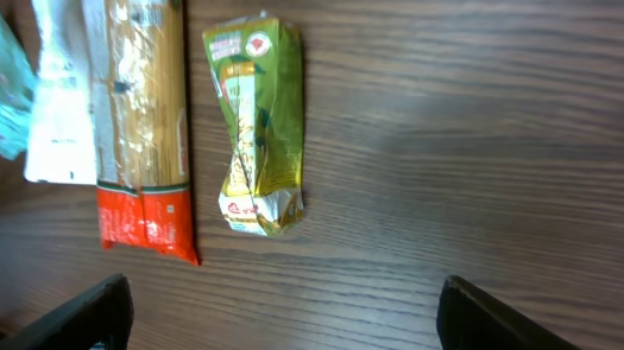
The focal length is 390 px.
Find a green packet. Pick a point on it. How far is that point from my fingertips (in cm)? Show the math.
Where the fingertips would meet: at (282, 297), depth ≈ 9.5 cm
Green packet: at (253, 49), depth ≈ 22.7 cm
Ahead = object depth − fingertip depth = 22.7 − 9.5 = 13.2 cm
Right of the fingertips ≈ -1.7 cm
Down from the fingertips ≈ -9.8 cm
Total distance = √(ahead² + right² + down²) = √(13.2² + (-1.7)² + (-9.8)²) = 16.5 cm
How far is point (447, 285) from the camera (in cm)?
9.1
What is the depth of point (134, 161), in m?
0.28
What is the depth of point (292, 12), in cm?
25.8
